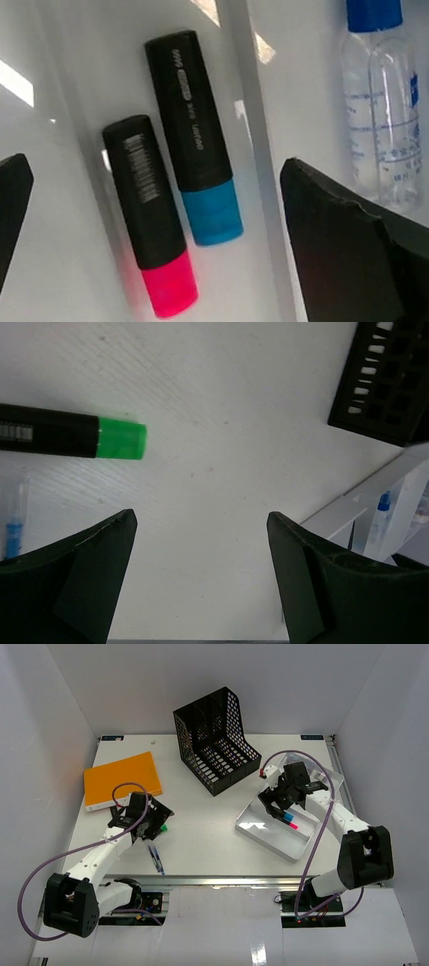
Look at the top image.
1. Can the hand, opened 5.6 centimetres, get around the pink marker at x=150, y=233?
yes
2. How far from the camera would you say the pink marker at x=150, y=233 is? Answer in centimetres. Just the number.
21.8
